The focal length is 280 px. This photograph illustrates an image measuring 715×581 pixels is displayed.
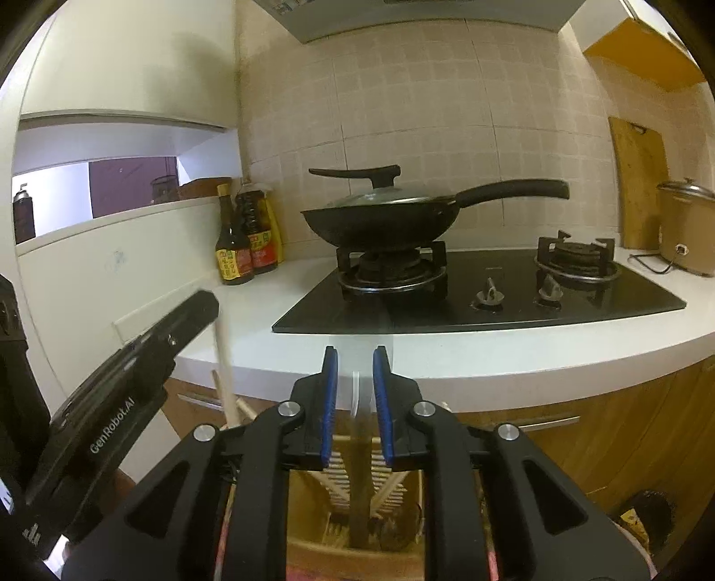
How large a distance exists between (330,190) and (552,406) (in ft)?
2.560

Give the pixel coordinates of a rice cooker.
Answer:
(684, 228)

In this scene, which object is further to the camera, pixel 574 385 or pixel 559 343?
pixel 559 343

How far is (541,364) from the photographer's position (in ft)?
0.741

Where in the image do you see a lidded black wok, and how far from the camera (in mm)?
(380, 219), 406 mm

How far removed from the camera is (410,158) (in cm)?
71.6

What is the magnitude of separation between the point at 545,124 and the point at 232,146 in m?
1.023

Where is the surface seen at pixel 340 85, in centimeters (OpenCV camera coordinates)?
(-4.9, -63.3, 67.0)

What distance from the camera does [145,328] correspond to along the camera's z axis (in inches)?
17.88

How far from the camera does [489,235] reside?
2.410ft

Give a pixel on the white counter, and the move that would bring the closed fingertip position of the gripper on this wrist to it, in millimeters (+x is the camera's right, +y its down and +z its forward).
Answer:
(514,358), offset (164, 34, 118)

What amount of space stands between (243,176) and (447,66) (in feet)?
2.453

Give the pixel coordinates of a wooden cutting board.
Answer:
(639, 188)

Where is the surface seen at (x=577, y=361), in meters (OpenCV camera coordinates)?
(0.230, 0.074, 0.211)

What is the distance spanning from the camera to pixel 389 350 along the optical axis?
0.306 meters

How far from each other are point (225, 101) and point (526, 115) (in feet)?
3.145

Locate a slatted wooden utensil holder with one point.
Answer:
(349, 523)

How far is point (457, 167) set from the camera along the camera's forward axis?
69.2 centimetres

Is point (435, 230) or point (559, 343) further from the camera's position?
point (435, 230)

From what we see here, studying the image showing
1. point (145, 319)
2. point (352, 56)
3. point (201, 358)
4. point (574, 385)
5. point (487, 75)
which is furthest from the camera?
point (352, 56)

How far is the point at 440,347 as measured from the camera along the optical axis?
0.295 meters

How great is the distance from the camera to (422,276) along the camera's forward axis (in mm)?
497

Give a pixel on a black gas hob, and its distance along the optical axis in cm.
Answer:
[492, 295], 34.0 cm
